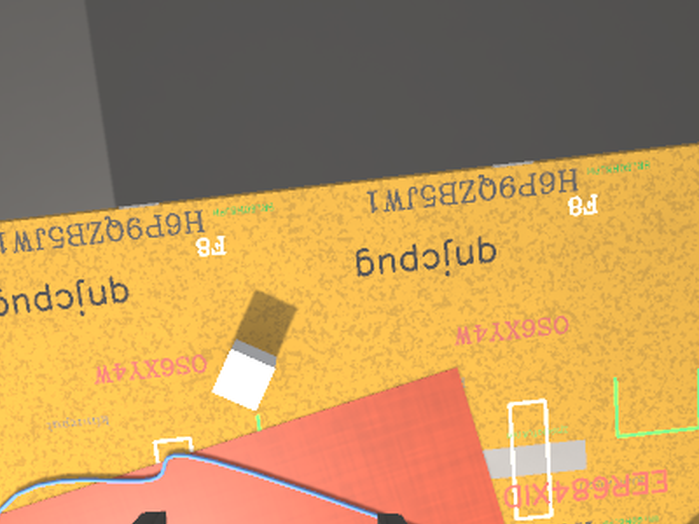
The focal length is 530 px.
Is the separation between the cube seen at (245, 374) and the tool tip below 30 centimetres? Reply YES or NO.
YES

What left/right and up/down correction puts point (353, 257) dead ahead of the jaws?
4.5 centimetres to the right, then 7.0 centimetres up

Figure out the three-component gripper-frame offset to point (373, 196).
5.9 centimetres to the right, then 11.4 centimetres up, then 23.7 centimetres forward

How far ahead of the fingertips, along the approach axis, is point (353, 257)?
approximately 23.8 centimetres

